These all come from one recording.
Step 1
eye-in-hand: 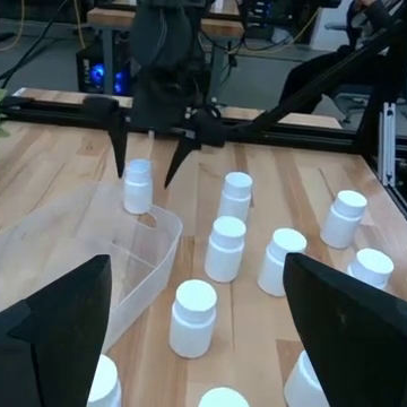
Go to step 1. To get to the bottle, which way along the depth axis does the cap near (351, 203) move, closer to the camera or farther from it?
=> closer
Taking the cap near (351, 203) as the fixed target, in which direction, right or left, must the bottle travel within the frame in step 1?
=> right
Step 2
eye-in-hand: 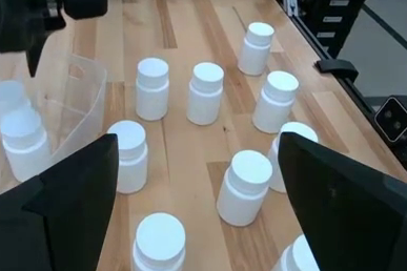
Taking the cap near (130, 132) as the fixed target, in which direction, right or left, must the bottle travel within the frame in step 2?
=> left
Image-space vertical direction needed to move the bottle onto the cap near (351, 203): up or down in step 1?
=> up
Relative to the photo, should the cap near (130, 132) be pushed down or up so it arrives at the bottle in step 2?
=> down
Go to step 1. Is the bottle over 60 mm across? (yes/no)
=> no
